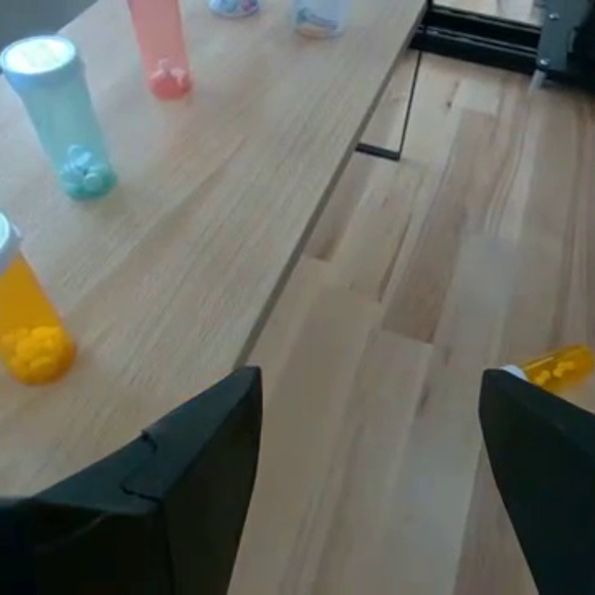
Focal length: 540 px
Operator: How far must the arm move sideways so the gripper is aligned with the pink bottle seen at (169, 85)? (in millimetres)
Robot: 98 to the left
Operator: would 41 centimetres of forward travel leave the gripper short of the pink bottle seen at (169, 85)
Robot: No.
